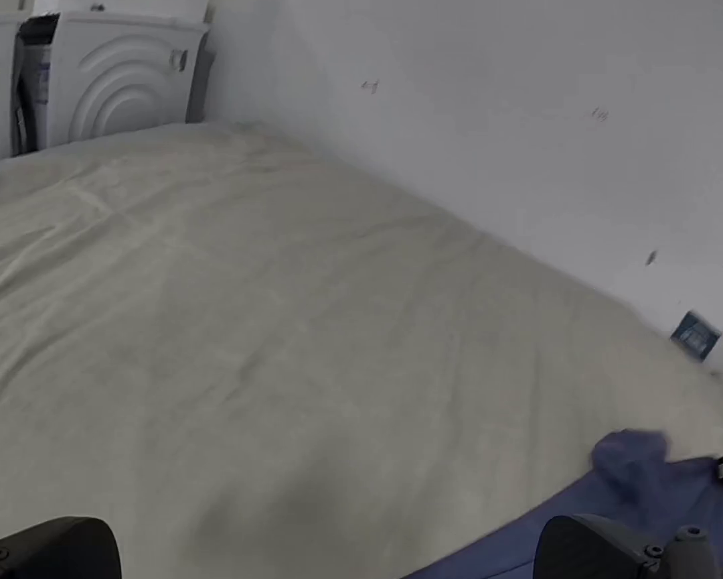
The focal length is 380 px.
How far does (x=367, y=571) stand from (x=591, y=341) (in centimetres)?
62.9

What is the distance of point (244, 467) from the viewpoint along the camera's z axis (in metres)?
0.245

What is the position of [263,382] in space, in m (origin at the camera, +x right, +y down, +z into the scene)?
(-0.086, 0.081, 0.317)

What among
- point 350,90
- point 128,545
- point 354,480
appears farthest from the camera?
point 350,90

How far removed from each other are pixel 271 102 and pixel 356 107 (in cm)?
30.9

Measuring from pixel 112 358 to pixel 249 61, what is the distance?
1.235 metres

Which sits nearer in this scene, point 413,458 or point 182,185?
point 413,458

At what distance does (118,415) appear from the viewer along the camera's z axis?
0.783ft

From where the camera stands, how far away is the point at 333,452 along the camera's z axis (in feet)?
0.923

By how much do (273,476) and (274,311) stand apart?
193 millimetres

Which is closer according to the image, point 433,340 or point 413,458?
point 413,458

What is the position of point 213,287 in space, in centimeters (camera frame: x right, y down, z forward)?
(-16.4, -0.5, 40.2)

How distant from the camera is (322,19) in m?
1.015

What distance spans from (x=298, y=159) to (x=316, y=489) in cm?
87.9

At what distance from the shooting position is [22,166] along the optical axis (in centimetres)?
50.8

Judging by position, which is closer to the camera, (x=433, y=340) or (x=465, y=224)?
(x=433, y=340)

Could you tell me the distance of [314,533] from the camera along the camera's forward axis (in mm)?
221

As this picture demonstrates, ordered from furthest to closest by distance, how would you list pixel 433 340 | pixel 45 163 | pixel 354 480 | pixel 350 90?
pixel 350 90, pixel 45 163, pixel 433 340, pixel 354 480

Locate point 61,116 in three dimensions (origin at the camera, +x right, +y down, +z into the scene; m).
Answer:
(-0.746, -0.472, 0.709)

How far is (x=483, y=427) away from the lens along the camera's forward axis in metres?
0.360

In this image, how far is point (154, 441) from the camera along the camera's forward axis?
0.767 ft

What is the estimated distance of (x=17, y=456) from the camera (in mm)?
174

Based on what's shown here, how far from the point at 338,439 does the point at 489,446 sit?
0.157m
